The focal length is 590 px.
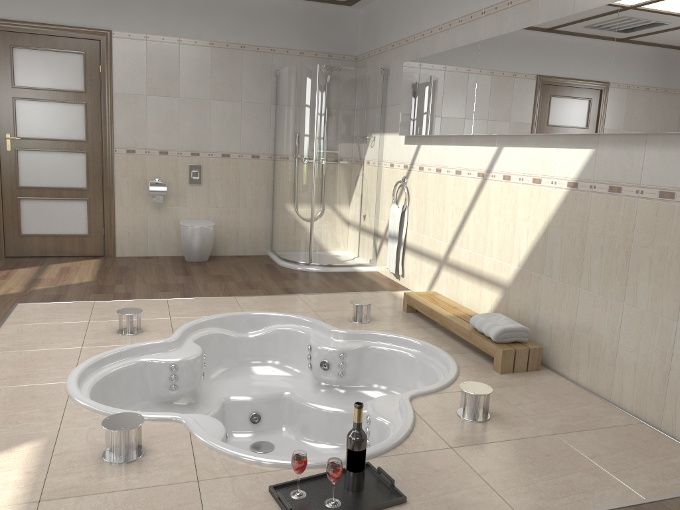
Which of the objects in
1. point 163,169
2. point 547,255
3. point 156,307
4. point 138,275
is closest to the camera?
point 547,255

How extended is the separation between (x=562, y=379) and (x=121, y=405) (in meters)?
2.40

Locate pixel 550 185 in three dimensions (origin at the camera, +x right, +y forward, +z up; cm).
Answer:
(119, 331, 39)

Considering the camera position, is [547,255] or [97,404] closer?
[97,404]

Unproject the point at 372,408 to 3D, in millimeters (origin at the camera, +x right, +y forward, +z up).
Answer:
(157, 2815, -735)

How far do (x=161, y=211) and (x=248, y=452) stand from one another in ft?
13.5

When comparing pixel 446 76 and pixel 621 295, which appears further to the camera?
pixel 446 76

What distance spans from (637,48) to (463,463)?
195 cm

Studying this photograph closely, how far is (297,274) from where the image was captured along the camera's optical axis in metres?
5.44

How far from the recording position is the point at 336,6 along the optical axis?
19.9ft

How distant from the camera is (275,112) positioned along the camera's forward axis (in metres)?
6.06

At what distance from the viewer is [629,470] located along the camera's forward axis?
2272 millimetres

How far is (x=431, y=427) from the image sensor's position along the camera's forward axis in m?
2.54

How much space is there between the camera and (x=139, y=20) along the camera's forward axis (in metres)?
5.51

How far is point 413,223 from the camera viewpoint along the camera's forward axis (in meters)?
4.99

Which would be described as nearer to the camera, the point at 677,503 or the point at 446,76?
the point at 677,503

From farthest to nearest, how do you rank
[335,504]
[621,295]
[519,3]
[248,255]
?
[248,255]
[519,3]
[621,295]
[335,504]

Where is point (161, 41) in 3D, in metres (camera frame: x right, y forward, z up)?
(-1.70, 5.60, 2.03)

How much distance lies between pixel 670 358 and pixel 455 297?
1.85m

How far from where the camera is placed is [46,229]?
5.62 meters

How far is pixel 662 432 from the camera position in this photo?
2.60 m

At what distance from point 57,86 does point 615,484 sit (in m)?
5.42

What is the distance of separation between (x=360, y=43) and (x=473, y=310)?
3.38 meters
